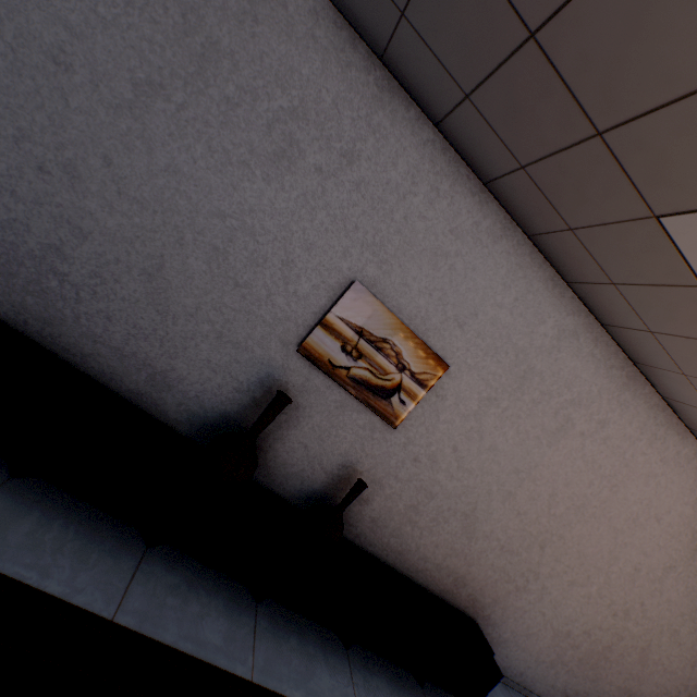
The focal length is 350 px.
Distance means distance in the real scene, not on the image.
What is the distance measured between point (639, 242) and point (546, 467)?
78.0 inches

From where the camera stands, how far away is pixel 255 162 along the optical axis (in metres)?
2.10

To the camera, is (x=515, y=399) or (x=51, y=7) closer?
(x=51, y=7)

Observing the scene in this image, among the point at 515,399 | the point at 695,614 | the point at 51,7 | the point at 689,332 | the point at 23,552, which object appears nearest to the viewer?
the point at 23,552

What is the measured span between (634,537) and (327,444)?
327 cm

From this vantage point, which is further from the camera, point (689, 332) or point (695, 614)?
point (695, 614)

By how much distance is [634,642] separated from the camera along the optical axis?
12.3 feet

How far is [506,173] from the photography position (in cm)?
214

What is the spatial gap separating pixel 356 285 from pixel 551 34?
1.47m

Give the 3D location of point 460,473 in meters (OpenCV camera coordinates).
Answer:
(0.91, 1.02, 2.86)

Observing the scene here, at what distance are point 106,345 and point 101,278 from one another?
0.41 meters

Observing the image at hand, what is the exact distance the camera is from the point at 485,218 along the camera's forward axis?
8.05ft

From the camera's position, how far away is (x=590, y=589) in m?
3.44

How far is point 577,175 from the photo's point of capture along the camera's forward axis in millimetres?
1792

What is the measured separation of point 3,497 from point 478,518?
124 inches

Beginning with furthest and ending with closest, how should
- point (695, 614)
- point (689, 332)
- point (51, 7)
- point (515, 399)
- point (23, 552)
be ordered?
1. point (695, 614)
2. point (515, 399)
3. point (689, 332)
4. point (51, 7)
5. point (23, 552)

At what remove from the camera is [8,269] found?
1.97 metres

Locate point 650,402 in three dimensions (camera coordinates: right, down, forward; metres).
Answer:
(2.68, 0.48, 3.09)

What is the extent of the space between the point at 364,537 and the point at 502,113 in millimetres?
2987

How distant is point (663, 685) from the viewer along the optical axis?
13.1 feet

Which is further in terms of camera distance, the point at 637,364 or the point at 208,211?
the point at 637,364

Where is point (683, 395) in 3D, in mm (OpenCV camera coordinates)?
(2710, 383, 2820)

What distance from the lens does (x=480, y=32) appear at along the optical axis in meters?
1.53
